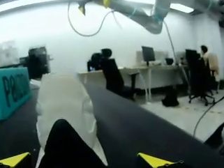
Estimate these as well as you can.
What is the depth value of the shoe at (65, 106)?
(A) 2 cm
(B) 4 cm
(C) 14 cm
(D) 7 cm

C

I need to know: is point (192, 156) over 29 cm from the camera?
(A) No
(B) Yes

A

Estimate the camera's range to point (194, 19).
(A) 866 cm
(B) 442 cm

B

